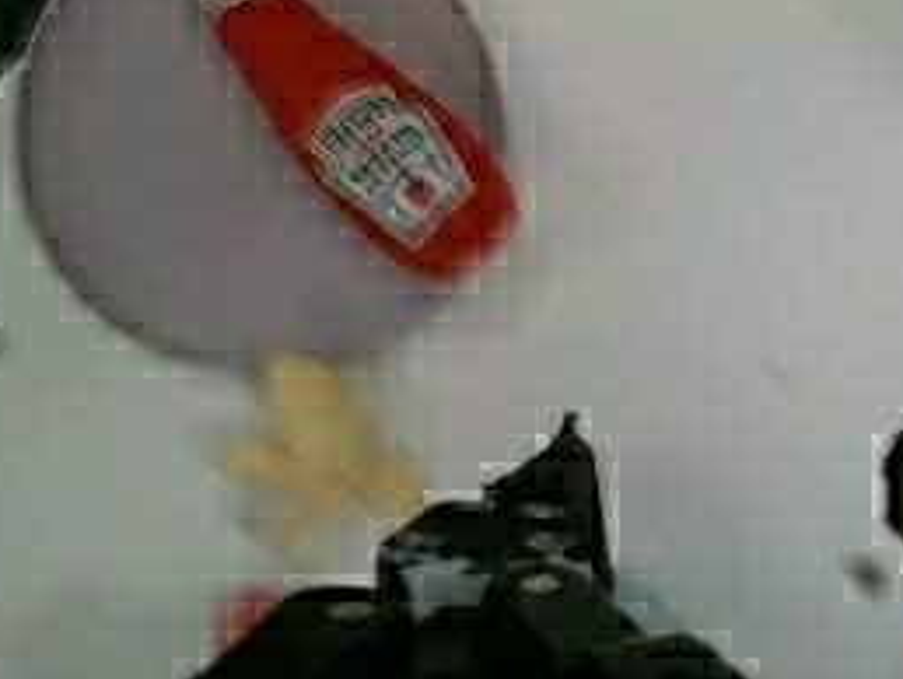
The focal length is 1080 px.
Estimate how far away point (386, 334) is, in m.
0.552
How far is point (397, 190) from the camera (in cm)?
51.5
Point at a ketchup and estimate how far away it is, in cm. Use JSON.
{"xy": [348, 138], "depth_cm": 51.4}
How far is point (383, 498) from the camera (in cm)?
54.9
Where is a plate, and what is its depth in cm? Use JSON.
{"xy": [131, 208], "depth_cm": 54.4}
